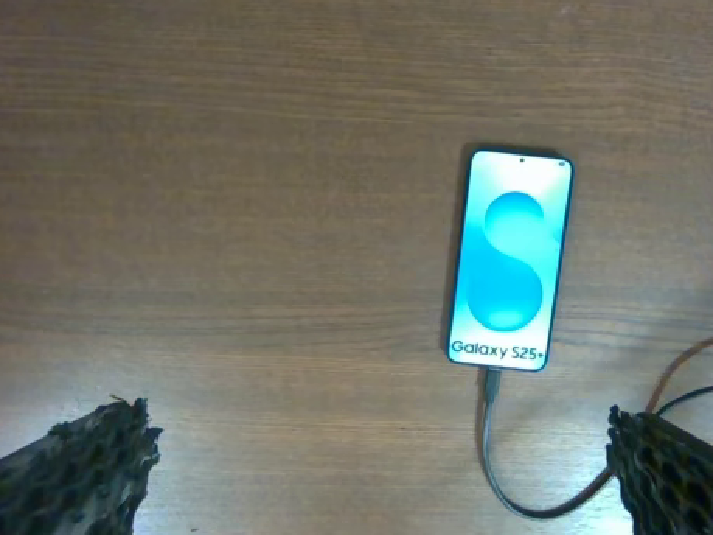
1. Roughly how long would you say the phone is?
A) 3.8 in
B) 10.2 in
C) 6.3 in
C
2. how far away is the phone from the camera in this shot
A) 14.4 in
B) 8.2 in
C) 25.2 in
A
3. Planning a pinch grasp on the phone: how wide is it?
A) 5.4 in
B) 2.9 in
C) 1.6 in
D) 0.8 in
B
